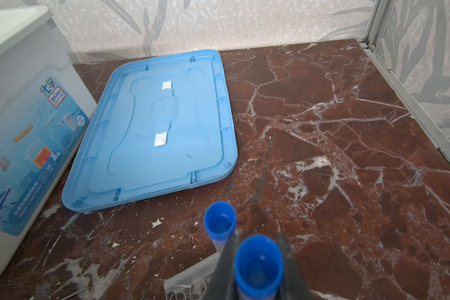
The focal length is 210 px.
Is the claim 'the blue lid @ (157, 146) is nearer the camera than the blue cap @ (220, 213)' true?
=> No.
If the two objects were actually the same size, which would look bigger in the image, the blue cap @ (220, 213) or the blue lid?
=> The blue cap.
